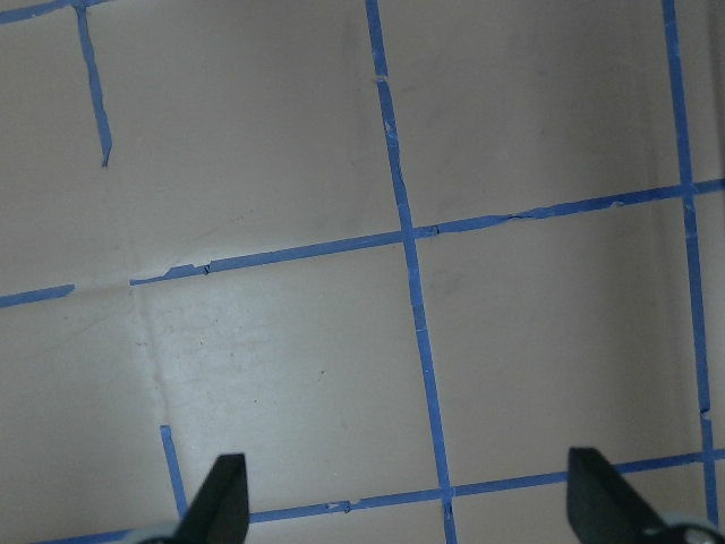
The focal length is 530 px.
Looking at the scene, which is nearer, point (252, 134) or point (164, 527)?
point (252, 134)

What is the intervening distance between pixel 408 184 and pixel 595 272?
18.0cm

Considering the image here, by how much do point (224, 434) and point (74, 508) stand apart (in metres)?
0.168

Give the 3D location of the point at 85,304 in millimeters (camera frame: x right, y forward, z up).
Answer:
(-252, 475, -28)

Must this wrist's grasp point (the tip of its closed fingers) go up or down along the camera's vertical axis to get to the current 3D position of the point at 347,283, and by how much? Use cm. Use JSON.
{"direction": "up", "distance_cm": 4.9}

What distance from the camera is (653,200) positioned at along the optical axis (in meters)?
0.447

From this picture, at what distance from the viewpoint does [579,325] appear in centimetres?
46.4

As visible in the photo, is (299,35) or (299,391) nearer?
(299,35)

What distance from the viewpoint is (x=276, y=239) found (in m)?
0.462

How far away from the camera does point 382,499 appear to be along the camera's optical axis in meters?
0.492

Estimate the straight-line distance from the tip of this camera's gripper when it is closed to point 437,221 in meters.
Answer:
0.317

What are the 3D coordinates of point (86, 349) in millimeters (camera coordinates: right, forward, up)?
(-254, 481, -70)

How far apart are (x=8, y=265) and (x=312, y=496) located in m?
0.348

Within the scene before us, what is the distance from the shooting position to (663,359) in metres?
0.465

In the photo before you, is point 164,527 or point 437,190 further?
point 164,527

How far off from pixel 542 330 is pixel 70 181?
1.427 ft

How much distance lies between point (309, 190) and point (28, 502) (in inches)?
15.90

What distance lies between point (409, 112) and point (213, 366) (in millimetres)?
284

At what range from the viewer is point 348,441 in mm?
485

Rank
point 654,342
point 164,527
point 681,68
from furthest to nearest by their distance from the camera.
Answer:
point 164,527
point 654,342
point 681,68

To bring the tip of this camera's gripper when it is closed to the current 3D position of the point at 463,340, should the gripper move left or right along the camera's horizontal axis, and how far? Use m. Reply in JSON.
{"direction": "right", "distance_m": 0.077}

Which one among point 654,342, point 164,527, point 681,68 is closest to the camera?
point 681,68

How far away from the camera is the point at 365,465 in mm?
487

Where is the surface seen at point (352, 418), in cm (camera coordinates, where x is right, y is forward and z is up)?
(-1.0, 48.2, -13.3)

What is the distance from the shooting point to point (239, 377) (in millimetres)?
479

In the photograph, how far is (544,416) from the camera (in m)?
0.476

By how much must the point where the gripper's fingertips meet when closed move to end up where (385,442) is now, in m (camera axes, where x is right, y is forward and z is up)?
(0.008, 0.323, -0.098)
